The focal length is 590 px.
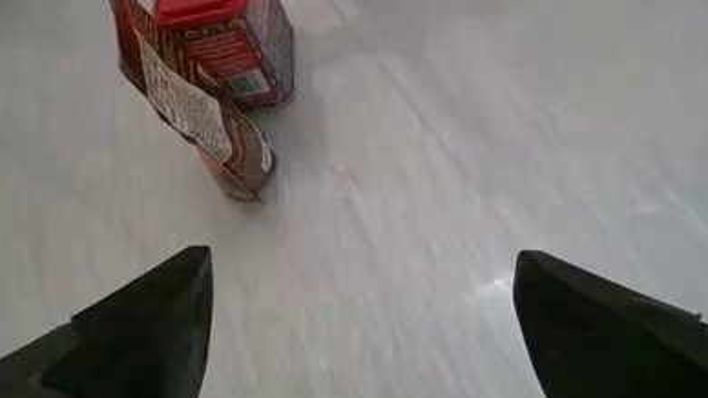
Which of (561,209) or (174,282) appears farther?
(561,209)

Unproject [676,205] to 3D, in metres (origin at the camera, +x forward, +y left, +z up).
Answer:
(0.262, -0.137, -0.002)

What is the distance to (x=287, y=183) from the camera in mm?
305

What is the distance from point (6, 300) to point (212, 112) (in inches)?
6.27

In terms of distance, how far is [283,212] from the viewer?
298 millimetres

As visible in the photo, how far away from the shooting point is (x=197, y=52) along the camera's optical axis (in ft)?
0.91

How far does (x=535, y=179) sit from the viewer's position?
0.28m

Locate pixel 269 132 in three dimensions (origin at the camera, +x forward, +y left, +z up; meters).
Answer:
(0.322, 0.047, 0.037)

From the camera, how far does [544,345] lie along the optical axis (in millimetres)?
99

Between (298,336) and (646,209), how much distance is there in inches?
6.35

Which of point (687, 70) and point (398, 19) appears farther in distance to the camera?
point (398, 19)

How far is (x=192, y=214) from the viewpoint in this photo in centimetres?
30.8

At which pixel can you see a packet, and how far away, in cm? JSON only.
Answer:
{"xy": [187, 95], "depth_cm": 25.5}

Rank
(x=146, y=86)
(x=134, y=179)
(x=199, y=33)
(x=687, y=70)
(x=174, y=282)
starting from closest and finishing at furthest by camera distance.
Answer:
(x=174, y=282), (x=146, y=86), (x=199, y=33), (x=687, y=70), (x=134, y=179)

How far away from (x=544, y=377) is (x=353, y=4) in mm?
294

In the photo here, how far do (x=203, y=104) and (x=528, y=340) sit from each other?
19.9 centimetres

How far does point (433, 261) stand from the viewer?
271 mm

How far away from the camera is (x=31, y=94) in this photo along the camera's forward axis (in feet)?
1.23
